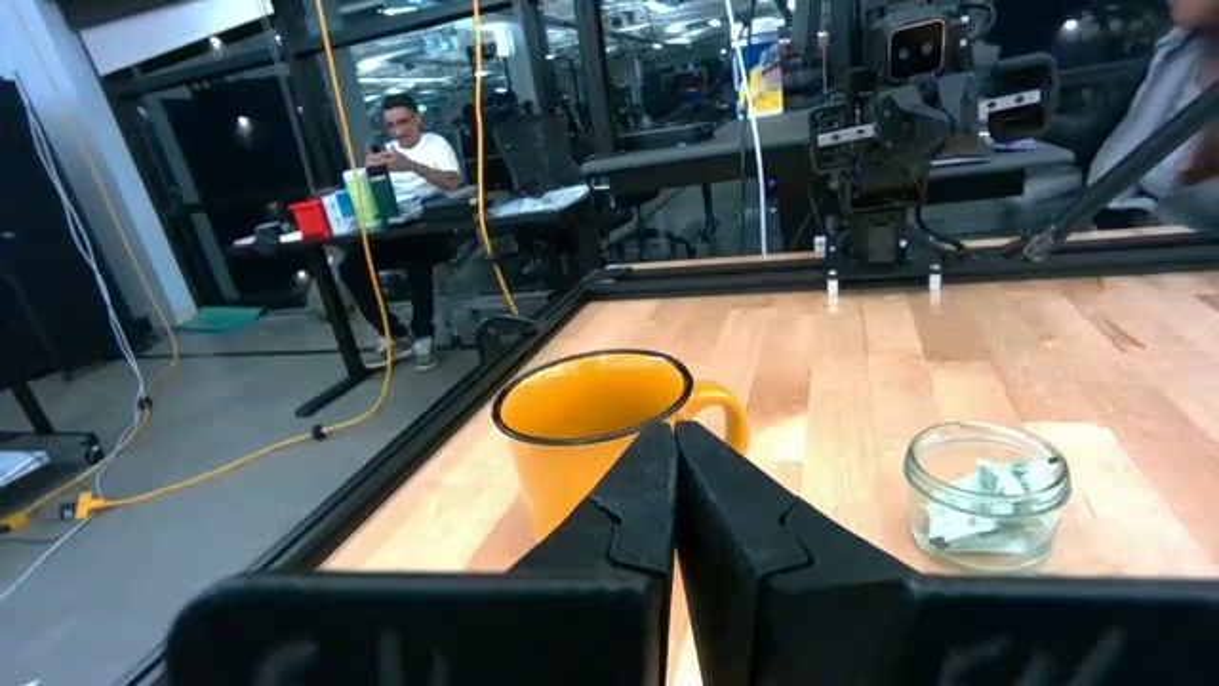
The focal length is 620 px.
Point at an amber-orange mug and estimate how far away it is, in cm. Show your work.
Location: (574, 410)
Edge pixels: (514, 464), (707, 381)
Apparent size = sqrt((707 - 514)^2 + (464 - 381)^2) = 210 px
Actual size: about 12.0 cm
Distance from the camera = focal length * actual size / apparent size = 620 * 12.0 / 210 = 35.4 cm
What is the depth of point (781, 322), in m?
0.674
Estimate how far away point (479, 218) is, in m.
2.199
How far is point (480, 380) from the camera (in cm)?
61.6
